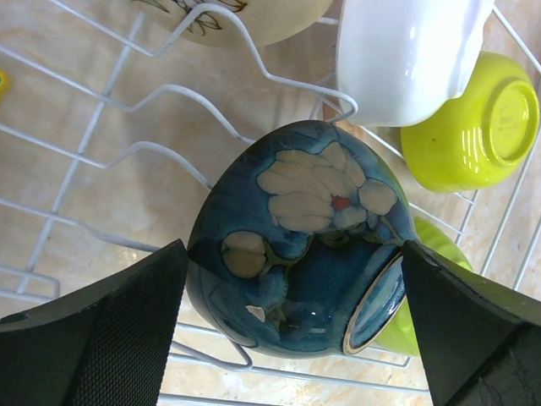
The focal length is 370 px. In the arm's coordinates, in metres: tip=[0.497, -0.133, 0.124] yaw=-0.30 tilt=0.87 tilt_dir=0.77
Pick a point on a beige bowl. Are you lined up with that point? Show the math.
Beige bowl: pixel (276, 19)
Going straight down, the gripper lands at: (294, 250)
Gap right in the picture ≈ -0.002 m
Gap up in the picture ≈ 0.094 m
Picture right, in the arm's axes = (cos(yaw), sin(yaw)) = (cos(-0.30), sin(-0.30)) = (0.955, -0.296)
Picture up, in the arm's axes = (-sin(yaw), cos(yaw)) = (0.296, 0.955)
Move = gap right · picture right + gap up · picture up = -0.002 · (0.955, -0.296) + 0.094 · (0.296, 0.955) = (0.026, 0.090) m
Target = tip + move = (0.497, -0.133) + (0.026, 0.090) = (0.523, -0.043) m
Length of the move = √(0.026² + 0.090²) = 0.094 m
Lined up (within 0.02 m)? 0.094 ≥ 0.02, so no
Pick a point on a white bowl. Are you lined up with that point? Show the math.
White bowl: pixel (408, 40)
Going straight down, the gripper lands at: (294, 250)
Gap right in the picture ≈ 0.053 m
Gap up in the picture ≈ 0.089 m
Picture right, in the arm's axes = (cos(yaw), sin(yaw)) = (cos(-0.30), sin(-0.30)) = (0.955, -0.296)
Picture up, in the arm's axes = (-sin(yaw), cos(yaw)) = (0.296, 0.955)
Move = gap right · picture right + gap up · picture up = 0.053 · (0.955, -0.296) + 0.089 · (0.296, 0.955) = (0.077, 0.069) m
Target = tip + move = (0.497, -0.133) + (0.077, 0.069) = (0.574, -0.064) m
Length of the move = √(0.077² + 0.069²) = 0.103 m
Lined up (within 0.02 m)? 0.103 ≥ 0.02, so no
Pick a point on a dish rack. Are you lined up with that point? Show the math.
Dish rack: pixel (189, 355)
Going straight down, the gripper lands at: (294, 250)
Gap right in the picture ≈ -0.020 m
Gap up in the picture ≈ -0.096 m
Picture right, in the arm's axes = (cos(yaw), sin(yaw)) = (cos(-0.30), sin(-0.30)) = (0.955, -0.296)
Picture up, in the arm's axes = (-sin(yaw), cos(yaw)) = (0.296, 0.955)
Move = gap right · picture right + gap up · picture up = -0.020 · (0.955, -0.296) + (-0.096) · (0.296, 0.955) = (-0.048, -0.086) m
Target = tip + move = (0.497, -0.133) + (-0.048, -0.086) = (0.449, -0.219) m
Length of the move = √((-0.048)² + (-0.086)²) = 0.098 m
Lined up (within 0.02 m)? 0.098 ≥ 0.02, so no
